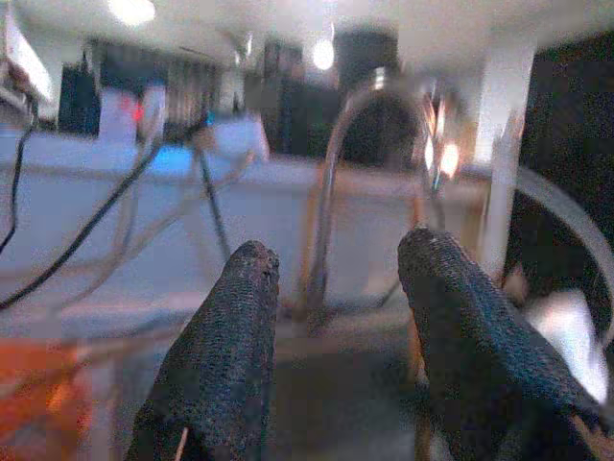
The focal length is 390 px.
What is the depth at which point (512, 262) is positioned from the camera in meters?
0.58

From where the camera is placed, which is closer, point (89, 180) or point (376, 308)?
point (89, 180)

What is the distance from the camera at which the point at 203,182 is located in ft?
1.56

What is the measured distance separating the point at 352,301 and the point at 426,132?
338mm

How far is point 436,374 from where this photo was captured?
0.246 ft

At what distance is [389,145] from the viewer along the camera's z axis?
63.3 cm

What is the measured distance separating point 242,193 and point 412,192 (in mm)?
287

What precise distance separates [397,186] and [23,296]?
0.51 metres

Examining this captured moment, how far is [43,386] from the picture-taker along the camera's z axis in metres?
0.27

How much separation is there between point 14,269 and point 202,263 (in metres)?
0.20

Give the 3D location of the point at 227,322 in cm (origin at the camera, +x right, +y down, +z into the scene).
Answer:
(-1.4, 1.6, 6.8)

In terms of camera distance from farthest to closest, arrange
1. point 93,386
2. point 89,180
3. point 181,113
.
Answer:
point 181,113
point 89,180
point 93,386

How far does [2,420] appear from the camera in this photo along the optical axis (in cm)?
23.9

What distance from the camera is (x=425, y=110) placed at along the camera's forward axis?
36.1cm

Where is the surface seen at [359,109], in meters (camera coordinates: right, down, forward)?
(0.059, -0.145, 0.459)

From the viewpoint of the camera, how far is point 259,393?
6.4 cm

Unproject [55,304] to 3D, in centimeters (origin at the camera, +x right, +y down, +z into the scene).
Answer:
(-28.6, 8.2, 43.1)

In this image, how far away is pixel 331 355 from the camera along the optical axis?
1.694 feet

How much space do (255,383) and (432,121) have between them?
347mm

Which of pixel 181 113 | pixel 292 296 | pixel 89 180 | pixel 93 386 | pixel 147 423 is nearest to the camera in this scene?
pixel 147 423

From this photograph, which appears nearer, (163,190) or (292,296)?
(163,190)

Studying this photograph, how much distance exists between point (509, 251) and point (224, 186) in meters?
0.43

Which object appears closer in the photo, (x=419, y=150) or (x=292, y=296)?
(x=419, y=150)
